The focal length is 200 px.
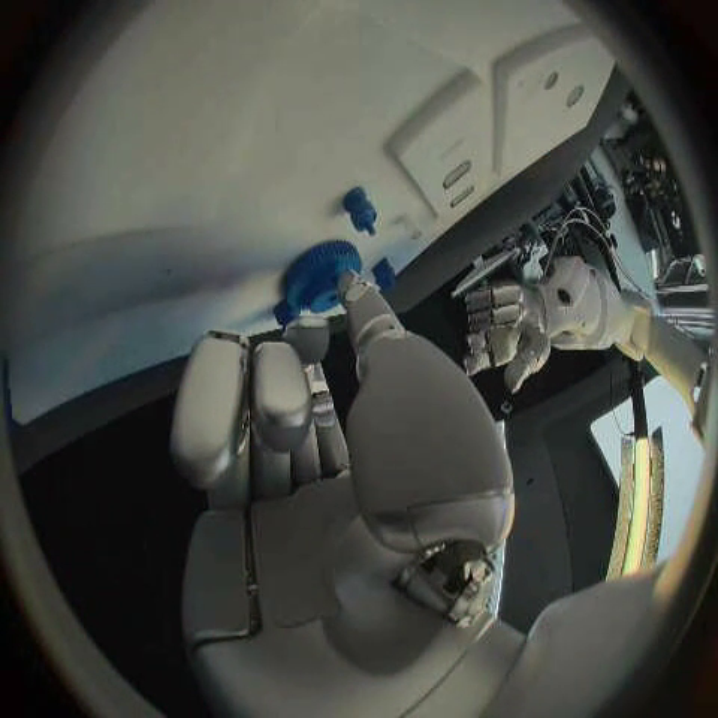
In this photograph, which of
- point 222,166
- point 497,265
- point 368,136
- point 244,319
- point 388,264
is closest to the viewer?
point 222,166

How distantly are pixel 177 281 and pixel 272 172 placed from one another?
2.37 inches

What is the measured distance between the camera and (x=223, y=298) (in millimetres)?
105

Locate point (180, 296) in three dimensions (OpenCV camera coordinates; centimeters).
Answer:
(-8.9, -2.6, 7.9)

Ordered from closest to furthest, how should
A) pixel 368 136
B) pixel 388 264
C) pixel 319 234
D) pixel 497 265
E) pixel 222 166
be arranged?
pixel 222 166 < pixel 368 136 < pixel 319 234 < pixel 388 264 < pixel 497 265

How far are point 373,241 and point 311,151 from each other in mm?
99

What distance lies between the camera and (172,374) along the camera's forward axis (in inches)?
5.79

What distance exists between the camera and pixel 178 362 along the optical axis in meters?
0.140

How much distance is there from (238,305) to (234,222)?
0.206ft

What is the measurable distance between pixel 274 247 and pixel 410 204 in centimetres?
9.9

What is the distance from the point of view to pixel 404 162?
80 mm

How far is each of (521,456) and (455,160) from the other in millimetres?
2745

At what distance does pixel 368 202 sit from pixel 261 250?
0.060 m

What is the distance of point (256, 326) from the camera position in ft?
0.541

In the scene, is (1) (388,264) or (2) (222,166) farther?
(1) (388,264)

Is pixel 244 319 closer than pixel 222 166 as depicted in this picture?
No

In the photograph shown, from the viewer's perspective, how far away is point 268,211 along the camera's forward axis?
7.5cm

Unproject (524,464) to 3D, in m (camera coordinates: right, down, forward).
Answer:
(1.920, 0.944, 1.658)

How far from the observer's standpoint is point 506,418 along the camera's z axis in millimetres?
2388

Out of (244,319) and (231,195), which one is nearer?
(231,195)

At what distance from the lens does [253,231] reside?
0.079m

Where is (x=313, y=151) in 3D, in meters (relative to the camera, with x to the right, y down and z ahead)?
(-0.015, -0.064, 0.061)

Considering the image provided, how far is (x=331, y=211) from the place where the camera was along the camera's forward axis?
9.8 cm
